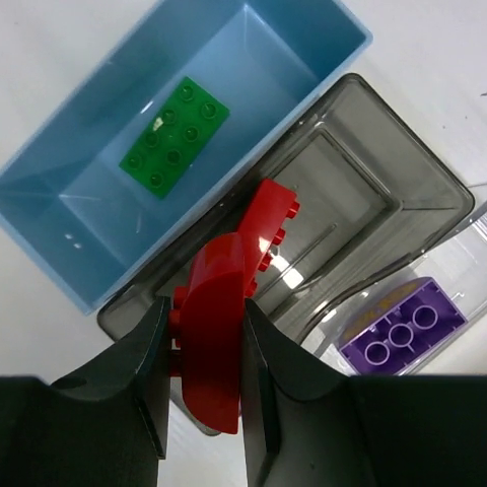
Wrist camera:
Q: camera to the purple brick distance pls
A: About 21.7 cm from the camera.
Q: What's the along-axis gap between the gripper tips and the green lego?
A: 12.1 cm in the pointing direction.
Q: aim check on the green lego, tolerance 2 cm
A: yes
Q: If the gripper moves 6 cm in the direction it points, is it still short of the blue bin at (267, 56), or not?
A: yes
